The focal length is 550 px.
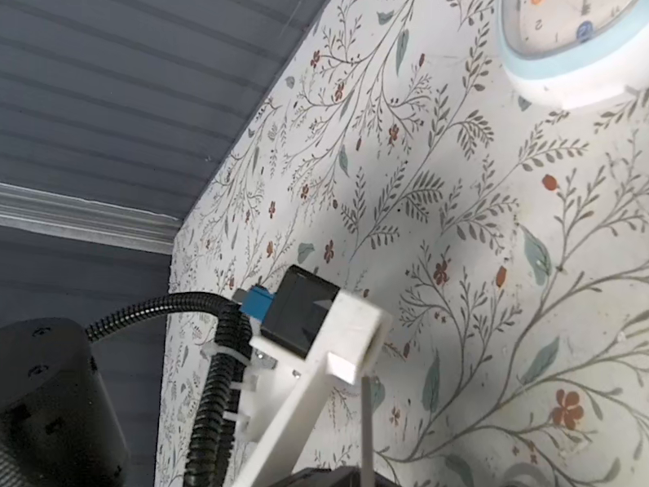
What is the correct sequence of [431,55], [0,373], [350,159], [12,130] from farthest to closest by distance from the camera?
[12,130] → [350,159] → [431,55] → [0,373]

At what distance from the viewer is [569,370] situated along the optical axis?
0.754 ft

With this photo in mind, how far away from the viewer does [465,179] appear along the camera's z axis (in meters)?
0.309

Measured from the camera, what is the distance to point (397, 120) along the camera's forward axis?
0.384 m

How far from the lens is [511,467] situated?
0.251 m

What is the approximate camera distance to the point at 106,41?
0.629 meters

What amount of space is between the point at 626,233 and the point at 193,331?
61.6 cm

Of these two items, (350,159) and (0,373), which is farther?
(350,159)

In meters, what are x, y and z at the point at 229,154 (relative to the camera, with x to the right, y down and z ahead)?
(-0.133, -0.122, 0.801)

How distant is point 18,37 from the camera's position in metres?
0.622

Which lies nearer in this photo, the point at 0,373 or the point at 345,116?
the point at 0,373

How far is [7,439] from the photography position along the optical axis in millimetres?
186

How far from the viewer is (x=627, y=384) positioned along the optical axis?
0.675 feet

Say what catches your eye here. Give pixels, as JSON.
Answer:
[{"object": "key", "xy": [367, 430]}]

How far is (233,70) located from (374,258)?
15.02 inches

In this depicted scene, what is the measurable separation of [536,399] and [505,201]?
9.3 centimetres

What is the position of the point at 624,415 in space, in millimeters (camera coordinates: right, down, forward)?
(117, 62, 206)

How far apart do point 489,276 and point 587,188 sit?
0.068 meters
